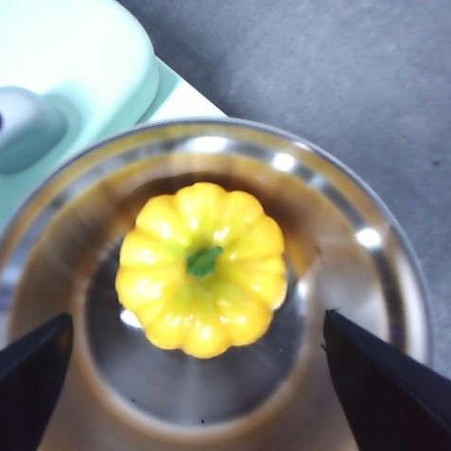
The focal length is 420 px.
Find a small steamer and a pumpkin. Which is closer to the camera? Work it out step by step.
Small steamer: pixel (359, 244), depth ~ 15.1 cm
Pumpkin: pixel (201, 269), depth ~ 17.4 cm
Depths: 15.1 < 17.4
Closer: small steamer
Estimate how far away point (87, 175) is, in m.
0.15
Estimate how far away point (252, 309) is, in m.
0.18
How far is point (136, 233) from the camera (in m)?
0.18
